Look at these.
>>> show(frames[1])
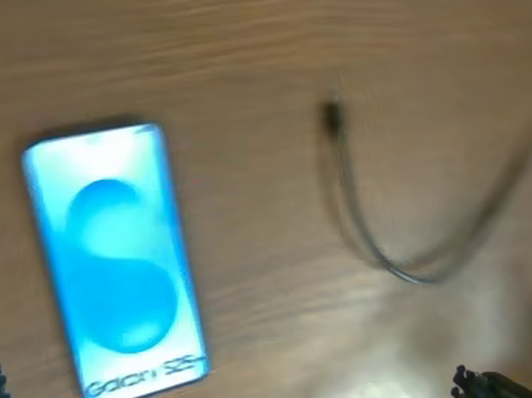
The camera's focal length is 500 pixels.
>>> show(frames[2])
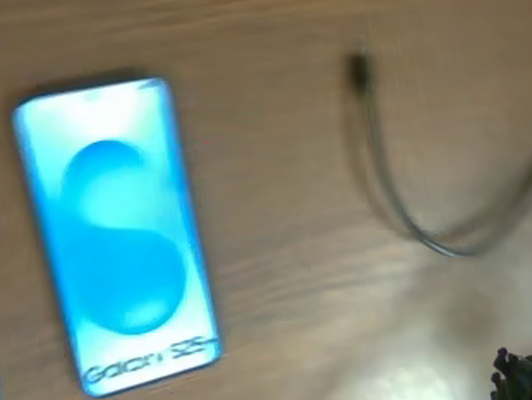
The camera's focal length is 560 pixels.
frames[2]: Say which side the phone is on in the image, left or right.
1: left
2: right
1

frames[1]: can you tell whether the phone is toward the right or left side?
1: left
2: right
1

